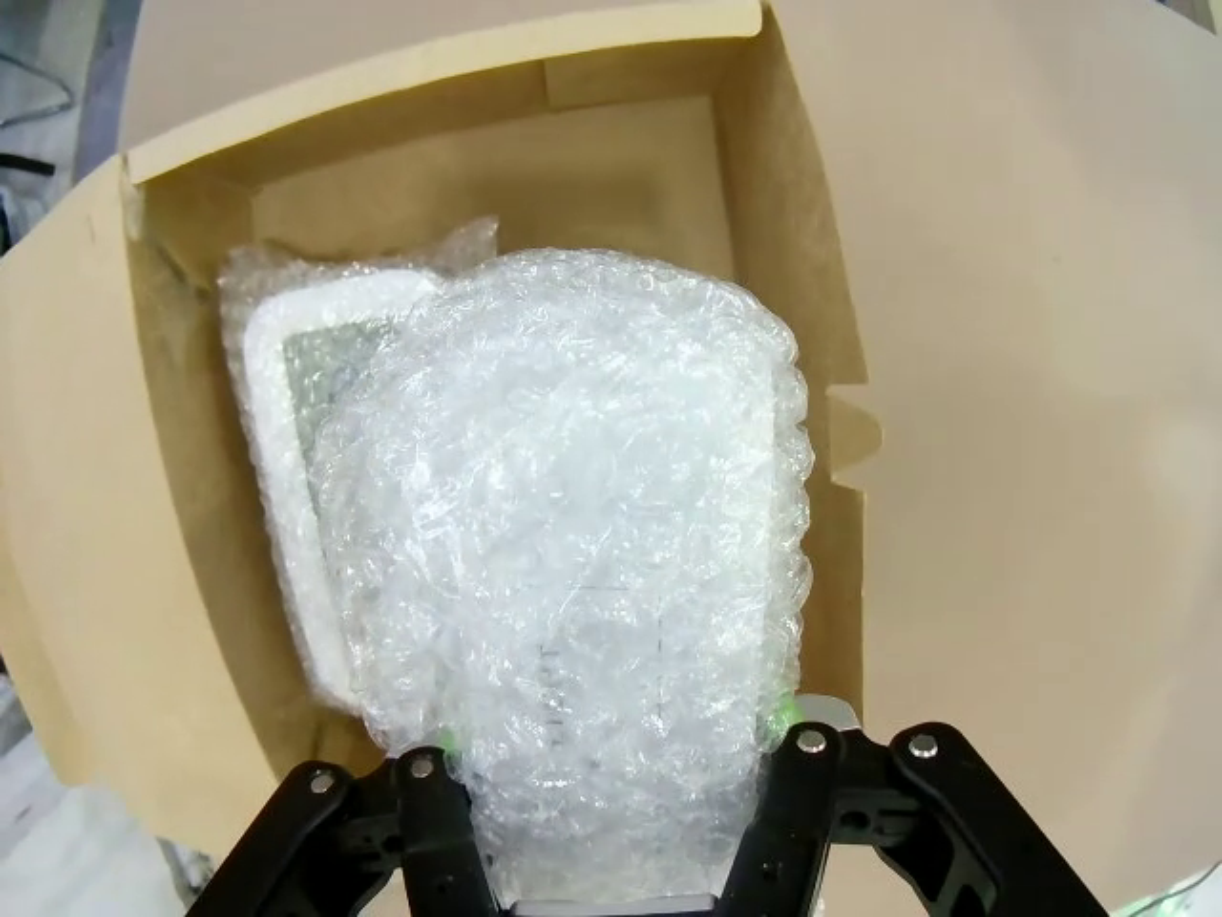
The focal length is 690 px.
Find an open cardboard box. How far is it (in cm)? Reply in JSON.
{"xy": [631, 115], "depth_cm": 23.2}
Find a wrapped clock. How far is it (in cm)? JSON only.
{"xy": [594, 575], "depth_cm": 11.0}
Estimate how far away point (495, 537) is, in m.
0.112
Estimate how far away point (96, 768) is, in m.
0.234
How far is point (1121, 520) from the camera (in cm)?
27.8
